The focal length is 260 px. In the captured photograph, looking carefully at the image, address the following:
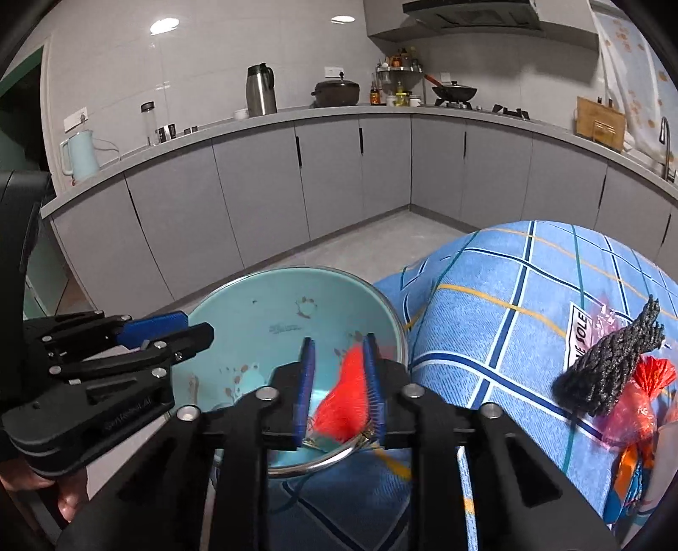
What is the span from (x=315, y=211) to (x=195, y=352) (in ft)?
4.204

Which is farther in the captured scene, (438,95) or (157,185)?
(438,95)

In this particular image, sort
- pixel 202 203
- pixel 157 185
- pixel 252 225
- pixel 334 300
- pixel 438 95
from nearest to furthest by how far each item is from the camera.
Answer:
pixel 334 300, pixel 157 185, pixel 202 203, pixel 252 225, pixel 438 95

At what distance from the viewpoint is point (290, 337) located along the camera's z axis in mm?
335

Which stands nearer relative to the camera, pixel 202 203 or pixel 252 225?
pixel 202 203

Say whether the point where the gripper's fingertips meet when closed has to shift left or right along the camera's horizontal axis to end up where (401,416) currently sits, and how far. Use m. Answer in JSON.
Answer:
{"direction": "right", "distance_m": 0.019}

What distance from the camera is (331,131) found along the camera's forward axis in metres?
1.168

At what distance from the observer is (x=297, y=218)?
1.308m

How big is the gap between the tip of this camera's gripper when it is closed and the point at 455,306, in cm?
11.8

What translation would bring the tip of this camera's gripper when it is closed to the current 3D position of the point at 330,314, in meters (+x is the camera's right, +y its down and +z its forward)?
(-0.007, 0.006, 0.178)

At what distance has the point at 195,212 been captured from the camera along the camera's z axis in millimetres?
970

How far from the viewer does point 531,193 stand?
101.6 cm

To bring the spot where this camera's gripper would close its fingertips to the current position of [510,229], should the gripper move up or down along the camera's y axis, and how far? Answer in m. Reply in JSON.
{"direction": "up", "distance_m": 0.101}

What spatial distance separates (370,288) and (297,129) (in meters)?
1.092

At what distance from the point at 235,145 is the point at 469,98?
4.804ft

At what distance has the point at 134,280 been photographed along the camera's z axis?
907mm

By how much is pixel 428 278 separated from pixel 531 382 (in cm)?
17.0

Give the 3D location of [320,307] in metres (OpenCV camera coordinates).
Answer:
(-0.018, 0.034, 0.308)

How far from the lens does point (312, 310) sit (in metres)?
0.314

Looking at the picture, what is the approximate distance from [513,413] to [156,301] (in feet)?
4.282

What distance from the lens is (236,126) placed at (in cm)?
88.5

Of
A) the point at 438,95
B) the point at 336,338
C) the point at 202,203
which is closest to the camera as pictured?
the point at 336,338

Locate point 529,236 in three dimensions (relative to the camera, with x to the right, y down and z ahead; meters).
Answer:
(0.253, -0.054, 0.269)

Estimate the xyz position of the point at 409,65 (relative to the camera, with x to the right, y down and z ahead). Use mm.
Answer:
(597, -1697, 1519)

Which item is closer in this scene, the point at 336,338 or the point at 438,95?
the point at 336,338

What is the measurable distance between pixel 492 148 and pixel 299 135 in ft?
3.299

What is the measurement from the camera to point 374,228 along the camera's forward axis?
1653 mm
